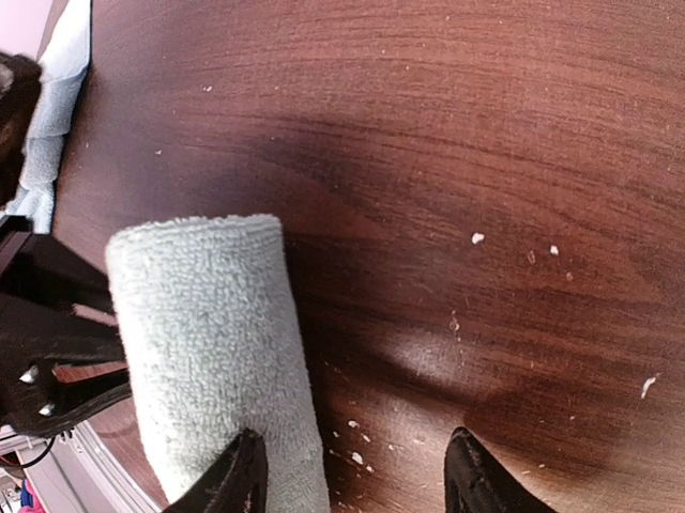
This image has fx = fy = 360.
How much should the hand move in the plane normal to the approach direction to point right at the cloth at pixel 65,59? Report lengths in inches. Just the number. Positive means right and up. [-11.7, 6.7]
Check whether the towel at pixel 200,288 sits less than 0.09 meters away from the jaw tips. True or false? True
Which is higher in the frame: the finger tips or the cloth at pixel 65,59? The cloth at pixel 65,59
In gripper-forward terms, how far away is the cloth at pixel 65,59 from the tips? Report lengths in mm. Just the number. 256
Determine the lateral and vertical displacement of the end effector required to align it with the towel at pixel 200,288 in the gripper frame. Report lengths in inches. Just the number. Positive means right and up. [-1.4, 1.9]
